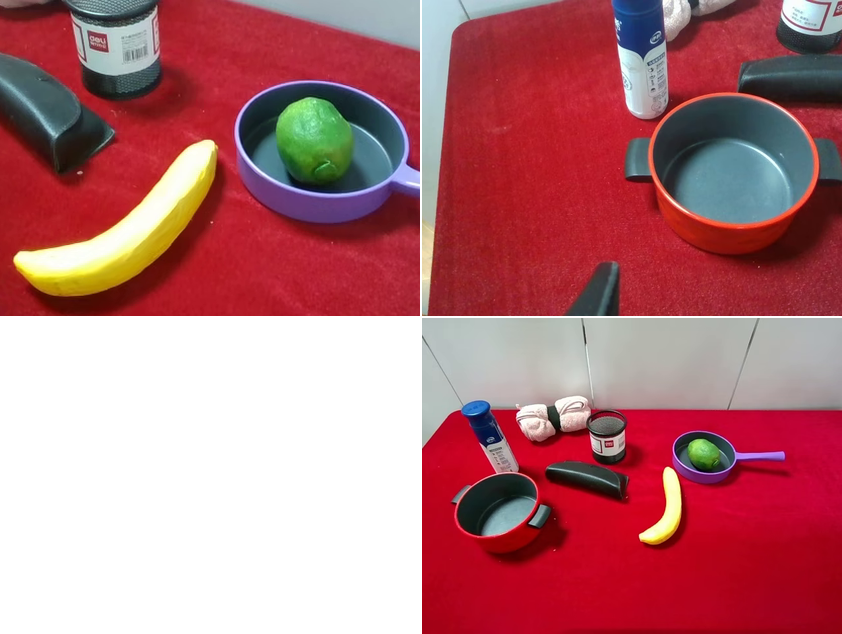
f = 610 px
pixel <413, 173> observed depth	49 cm.
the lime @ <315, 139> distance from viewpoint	48 cm.
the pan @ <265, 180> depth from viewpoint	49 cm.
